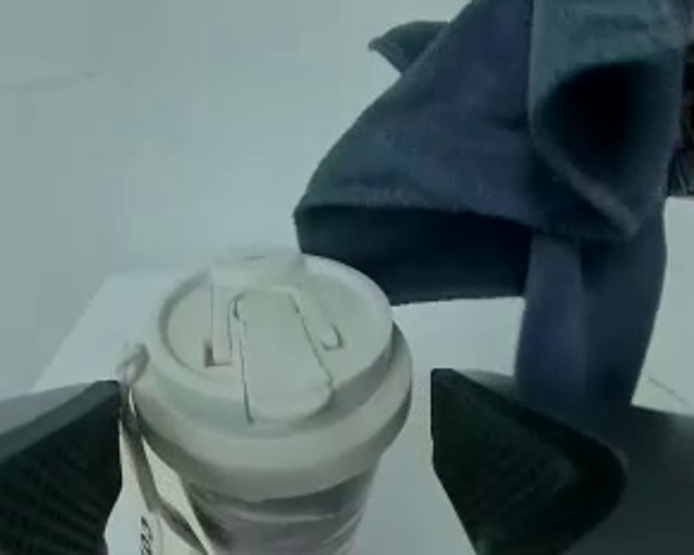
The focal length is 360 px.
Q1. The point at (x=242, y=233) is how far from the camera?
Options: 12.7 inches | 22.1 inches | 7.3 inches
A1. 22.1 inches

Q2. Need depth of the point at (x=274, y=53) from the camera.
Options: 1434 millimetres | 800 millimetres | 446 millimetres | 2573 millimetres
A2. 446 millimetres

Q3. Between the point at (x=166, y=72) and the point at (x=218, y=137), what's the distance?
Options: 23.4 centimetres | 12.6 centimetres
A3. 12.6 centimetres

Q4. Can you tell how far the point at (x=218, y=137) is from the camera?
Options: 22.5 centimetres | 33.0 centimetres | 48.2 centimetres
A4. 48.2 centimetres

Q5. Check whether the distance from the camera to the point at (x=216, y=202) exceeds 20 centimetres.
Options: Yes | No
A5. Yes

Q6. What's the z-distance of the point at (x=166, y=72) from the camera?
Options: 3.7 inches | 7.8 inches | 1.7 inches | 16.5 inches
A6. 16.5 inches

